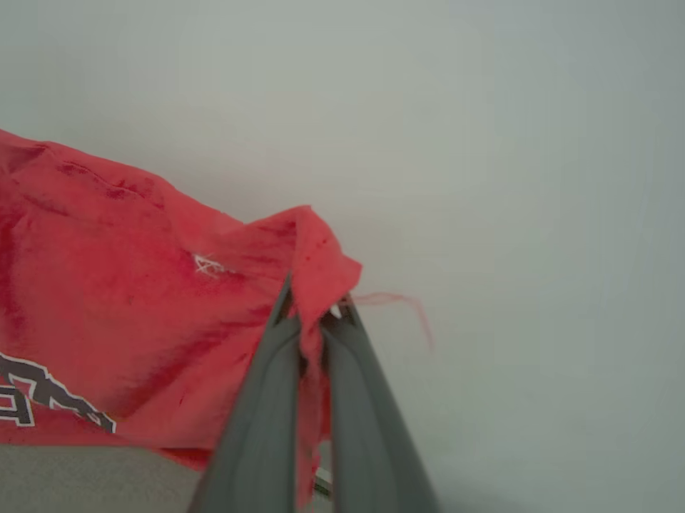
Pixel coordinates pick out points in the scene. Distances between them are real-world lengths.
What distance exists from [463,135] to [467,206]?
50 mm

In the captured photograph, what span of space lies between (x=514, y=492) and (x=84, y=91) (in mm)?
618

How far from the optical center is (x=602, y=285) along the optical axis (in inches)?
9.96

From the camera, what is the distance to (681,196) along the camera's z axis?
0.690ft

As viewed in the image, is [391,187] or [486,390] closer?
[391,187]

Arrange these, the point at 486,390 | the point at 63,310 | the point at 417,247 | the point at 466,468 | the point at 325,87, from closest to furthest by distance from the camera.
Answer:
1. the point at 63,310
2. the point at 325,87
3. the point at 417,247
4. the point at 486,390
5. the point at 466,468

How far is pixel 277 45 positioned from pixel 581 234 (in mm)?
235

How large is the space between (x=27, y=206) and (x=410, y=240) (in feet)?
0.849

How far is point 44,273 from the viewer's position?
0.190 m

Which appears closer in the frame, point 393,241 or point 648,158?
point 648,158

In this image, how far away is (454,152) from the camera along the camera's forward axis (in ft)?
0.763

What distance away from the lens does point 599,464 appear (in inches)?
13.79

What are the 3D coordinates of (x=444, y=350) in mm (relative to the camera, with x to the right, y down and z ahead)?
(91, 85, 326)

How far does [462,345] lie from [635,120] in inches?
7.94

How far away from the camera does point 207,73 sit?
248mm

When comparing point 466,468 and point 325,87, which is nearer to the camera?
point 325,87

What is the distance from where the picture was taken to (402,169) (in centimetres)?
24.7

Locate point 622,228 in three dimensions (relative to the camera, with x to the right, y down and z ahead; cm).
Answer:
(17.5, -1.8, 22.9)

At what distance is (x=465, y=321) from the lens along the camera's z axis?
0.303 meters

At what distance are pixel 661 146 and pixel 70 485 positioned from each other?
0.428 meters

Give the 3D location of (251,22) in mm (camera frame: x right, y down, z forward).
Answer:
(-60, -155, 221)

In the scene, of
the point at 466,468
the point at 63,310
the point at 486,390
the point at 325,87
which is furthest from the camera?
the point at 466,468

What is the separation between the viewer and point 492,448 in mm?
383
